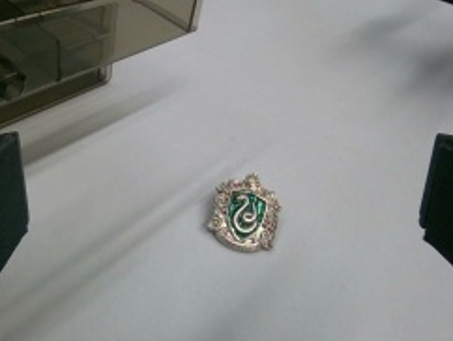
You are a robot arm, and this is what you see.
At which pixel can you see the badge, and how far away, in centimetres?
(244,214), 19.9 centimetres
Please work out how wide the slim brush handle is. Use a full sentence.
I don't see the slim brush handle anywhere in the frame.
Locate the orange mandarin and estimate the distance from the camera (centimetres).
I'd need a view that shows the orange mandarin, and this one doesn't.
